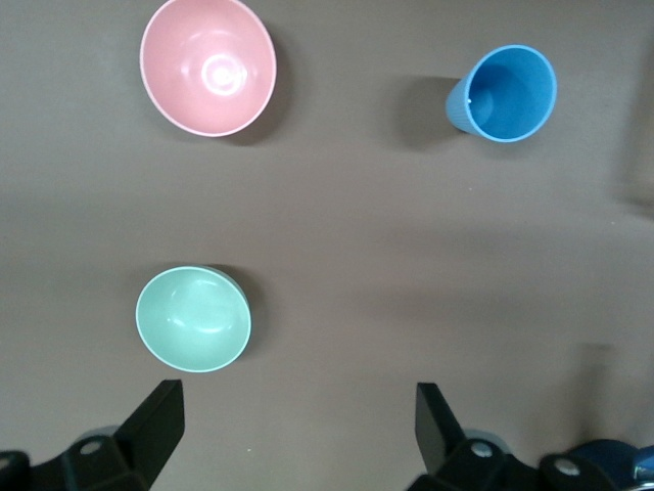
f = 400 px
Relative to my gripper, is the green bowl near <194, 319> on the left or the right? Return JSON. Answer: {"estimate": "left"}
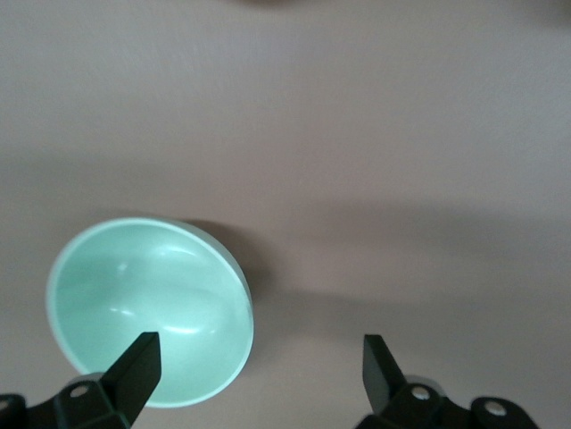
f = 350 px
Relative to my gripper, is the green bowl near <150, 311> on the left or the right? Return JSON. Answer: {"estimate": "left"}
